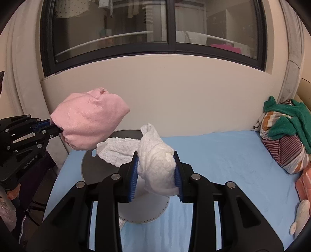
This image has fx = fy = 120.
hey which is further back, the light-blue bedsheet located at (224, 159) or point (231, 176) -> The light-blue bedsheet located at (224, 159).
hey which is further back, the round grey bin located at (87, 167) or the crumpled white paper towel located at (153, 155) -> The round grey bin.
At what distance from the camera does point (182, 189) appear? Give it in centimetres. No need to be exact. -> 7 centimetres.
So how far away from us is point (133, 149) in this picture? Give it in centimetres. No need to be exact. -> 13 centimetres.
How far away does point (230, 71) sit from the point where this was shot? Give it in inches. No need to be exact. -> 22 inches.
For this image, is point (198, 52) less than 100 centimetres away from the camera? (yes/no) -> Yes.
